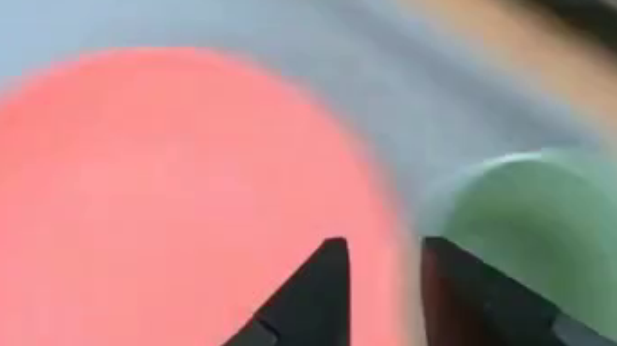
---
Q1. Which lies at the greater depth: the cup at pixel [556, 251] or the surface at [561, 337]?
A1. The cup at pixel [556, 251]

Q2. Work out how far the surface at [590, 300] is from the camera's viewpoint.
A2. 247 millimeters

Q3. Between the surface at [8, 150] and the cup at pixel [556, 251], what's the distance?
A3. 258 millimeters

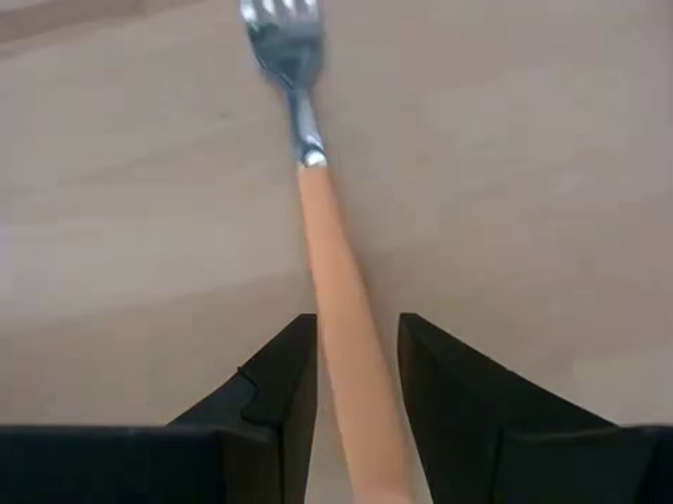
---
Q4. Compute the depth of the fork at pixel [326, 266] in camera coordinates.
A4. 159 millimeters

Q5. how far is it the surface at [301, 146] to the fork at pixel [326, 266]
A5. 44 millimeters

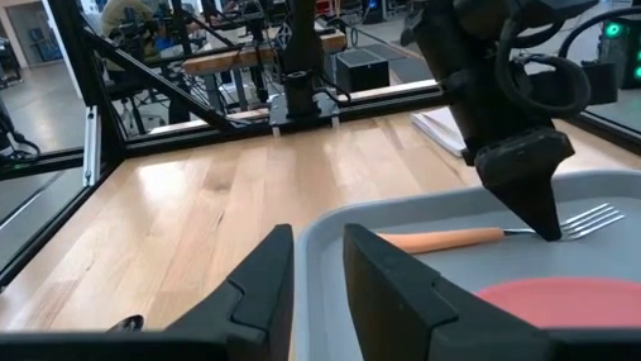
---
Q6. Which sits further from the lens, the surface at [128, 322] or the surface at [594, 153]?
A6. The surface at [594, 153]

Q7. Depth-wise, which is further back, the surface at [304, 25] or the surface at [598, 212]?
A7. The surface at [304, 25]

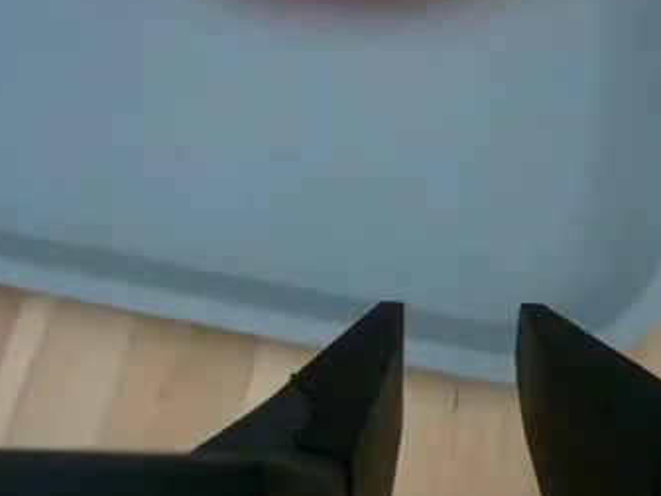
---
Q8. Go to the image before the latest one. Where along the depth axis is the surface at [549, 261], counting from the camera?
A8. 337 millimeters

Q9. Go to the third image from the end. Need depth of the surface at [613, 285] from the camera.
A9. 166 millimeters

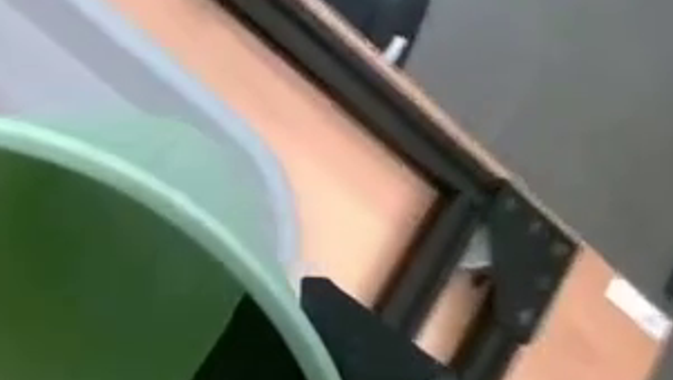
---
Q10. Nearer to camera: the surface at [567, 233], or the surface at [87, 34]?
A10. The surface at [87, 34]

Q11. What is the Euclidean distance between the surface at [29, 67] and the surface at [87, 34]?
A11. 27 millimeters

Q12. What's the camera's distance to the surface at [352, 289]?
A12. 349 millimeters

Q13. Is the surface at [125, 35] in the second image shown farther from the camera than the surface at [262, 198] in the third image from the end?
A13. No

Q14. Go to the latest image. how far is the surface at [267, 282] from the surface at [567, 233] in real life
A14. 338 millimeters

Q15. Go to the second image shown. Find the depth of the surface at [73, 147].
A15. 168 millimeters

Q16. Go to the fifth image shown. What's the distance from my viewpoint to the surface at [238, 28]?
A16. 321 millimeters

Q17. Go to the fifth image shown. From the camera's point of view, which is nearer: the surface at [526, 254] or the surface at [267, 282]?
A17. The surface at [267, 282]

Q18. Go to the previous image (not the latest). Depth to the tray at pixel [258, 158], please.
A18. 275 millimeters

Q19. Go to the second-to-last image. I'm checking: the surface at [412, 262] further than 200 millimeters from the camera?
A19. Yes

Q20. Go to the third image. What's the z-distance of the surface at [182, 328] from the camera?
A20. 55 millimeters

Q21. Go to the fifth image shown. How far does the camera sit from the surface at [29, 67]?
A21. 276 millimeters

